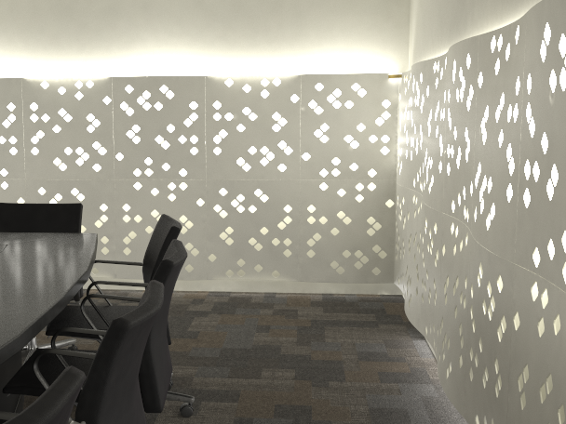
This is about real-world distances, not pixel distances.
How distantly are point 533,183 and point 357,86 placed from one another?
3280 mm

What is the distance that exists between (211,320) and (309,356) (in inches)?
34.6

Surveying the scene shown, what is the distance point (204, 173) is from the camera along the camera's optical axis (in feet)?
17.2

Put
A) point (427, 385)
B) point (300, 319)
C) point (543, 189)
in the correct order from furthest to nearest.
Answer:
point (300, 319) > point (427, 385) > point (543, 189)

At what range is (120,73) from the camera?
5330mm

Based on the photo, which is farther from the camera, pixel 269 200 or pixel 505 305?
pixel 269 200

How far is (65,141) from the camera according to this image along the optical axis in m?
5.24

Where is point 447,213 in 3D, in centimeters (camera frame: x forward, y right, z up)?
(338, 65, -1)

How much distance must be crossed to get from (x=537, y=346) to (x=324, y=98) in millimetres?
3285

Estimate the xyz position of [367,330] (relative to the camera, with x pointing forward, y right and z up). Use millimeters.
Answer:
(4514, 453, -644)

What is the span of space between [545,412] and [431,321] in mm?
1831

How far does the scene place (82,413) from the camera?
161cm

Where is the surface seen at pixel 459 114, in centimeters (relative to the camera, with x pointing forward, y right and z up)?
(308, 64, 35)

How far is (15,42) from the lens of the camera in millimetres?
5327

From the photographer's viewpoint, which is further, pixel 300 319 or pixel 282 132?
pixel 282 132

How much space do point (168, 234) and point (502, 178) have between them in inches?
47.3

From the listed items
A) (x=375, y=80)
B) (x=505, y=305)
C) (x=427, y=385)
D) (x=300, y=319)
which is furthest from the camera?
(x=375, y=80)

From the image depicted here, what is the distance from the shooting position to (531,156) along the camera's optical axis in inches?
83.5

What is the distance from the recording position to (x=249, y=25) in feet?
17.3

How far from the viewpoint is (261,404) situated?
3.31 m

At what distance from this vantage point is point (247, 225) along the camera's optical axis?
5.27 m

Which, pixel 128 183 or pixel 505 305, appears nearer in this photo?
pixel 505 305

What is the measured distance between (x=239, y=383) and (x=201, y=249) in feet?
6.02
